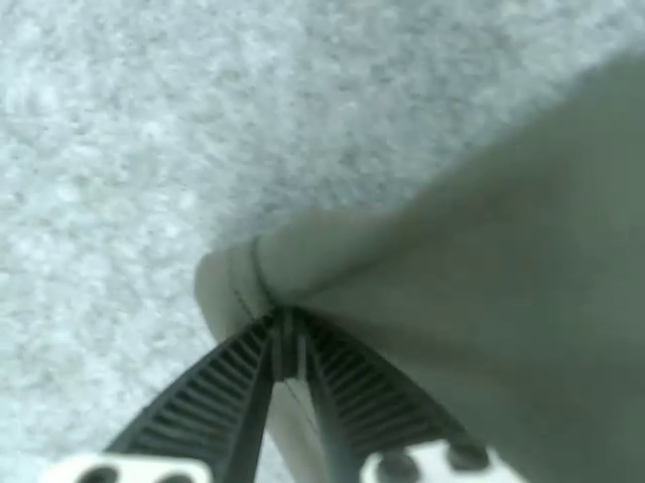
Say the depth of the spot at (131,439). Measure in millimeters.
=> 81 mm
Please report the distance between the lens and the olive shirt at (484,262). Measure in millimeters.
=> 116 mm
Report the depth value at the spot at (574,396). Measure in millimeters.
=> 118 mm
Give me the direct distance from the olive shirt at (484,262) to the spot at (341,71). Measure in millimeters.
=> 61 mm
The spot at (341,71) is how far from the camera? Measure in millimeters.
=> 117 mm
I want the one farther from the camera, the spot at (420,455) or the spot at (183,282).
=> the spot at (183,282)
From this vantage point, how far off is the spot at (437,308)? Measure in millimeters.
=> 119 mm
